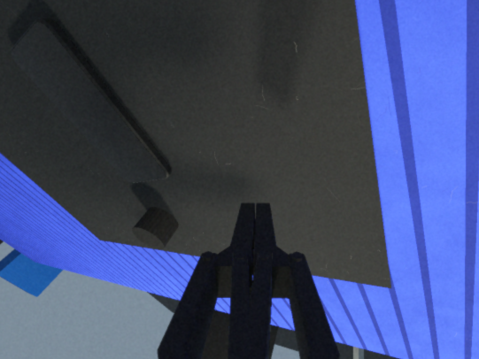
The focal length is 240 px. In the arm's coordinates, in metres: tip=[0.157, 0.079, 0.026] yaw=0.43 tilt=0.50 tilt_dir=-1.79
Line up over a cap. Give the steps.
Cap: at (156, 228)
Going straight down, the gripper lands at: (272, 173)
Offset right in the picture ≈ -0.135 m
Offset up in the picture ≈ -0.111 m
Picture right, in the arm's axes = (cos(yaw), sin(yaw)) = (cos(0.43), sin(0.43)) = (0.909, 0.417)
Picture up, in the arm's axes = (-sin(yaw), cos(yaw)) = (-0.417, 0.909)
Move = offset right * picture right + offset up * picture up = -0.135 * (0.909, 0.417) + (-0.111) * (-0.417, 0.909) = (-0.076, -0.157) m
Goal = tip + move = (0.157, 0.079) + (-0.076, -0.157) = (0.081, -0.078) m
Length of the move = sqrt((-0.076)^2 + (-0.157)^2) = 0.174 m
Already lined up (within 0.02 m)? 0.174 >= 0.02, so no
